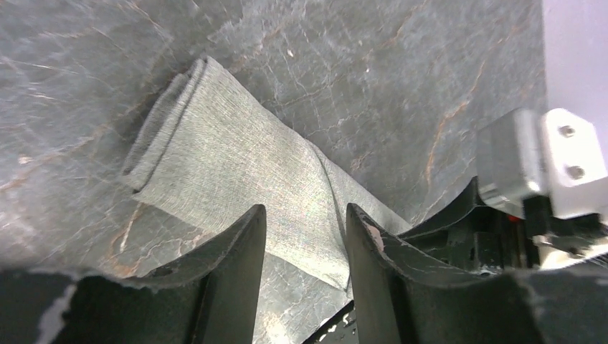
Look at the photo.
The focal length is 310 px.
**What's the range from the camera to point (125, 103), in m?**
Roughly 0.17 meters

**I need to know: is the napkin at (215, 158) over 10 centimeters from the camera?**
Yep

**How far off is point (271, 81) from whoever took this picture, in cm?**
Roughly 22 centimeters

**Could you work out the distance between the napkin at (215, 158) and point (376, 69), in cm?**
Roughly 18 centimeters

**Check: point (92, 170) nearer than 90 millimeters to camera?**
Nope

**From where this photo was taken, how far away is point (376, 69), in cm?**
Roughly 28 centimeters

